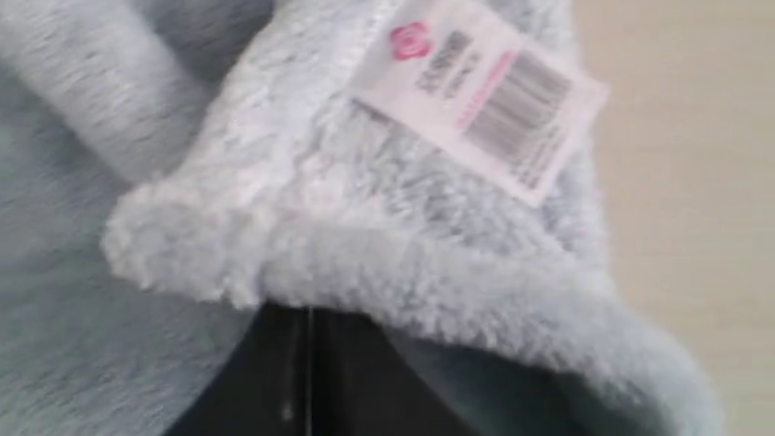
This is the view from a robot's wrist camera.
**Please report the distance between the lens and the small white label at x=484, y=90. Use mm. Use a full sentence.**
From the viewpoint of this photo, the small white label at x=484, y=90 is 142 millimetres away.

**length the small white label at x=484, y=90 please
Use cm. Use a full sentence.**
In real life, the small white label at x=484, y=90 is about 4.3 centimetres long.

